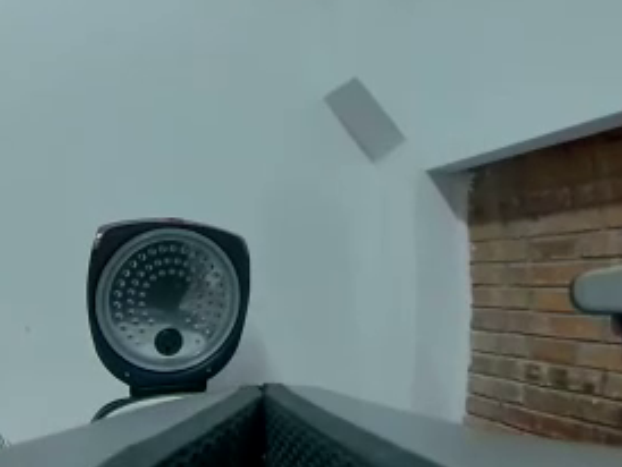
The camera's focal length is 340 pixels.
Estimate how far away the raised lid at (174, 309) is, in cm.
54.3
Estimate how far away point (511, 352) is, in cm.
70.5
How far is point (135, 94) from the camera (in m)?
0.708
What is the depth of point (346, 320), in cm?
87.4
